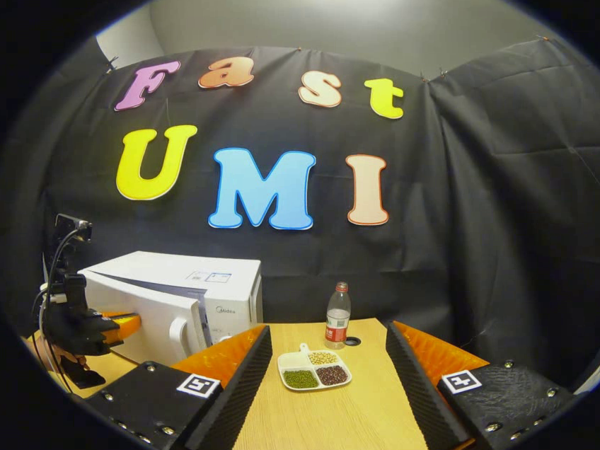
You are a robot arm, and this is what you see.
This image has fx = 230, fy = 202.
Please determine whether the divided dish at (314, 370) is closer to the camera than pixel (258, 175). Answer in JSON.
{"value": true}
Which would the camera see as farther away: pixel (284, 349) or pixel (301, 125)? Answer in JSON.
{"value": "pixel (301, 125)"}
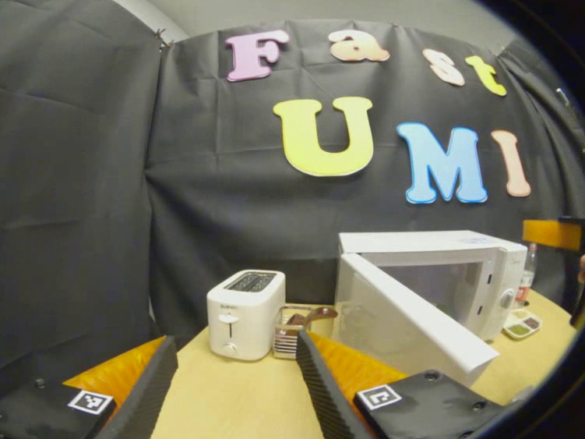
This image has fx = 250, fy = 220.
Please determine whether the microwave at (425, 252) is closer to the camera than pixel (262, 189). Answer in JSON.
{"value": true}
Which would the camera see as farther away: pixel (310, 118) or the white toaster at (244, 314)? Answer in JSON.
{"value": "pixel (310, 118)"}
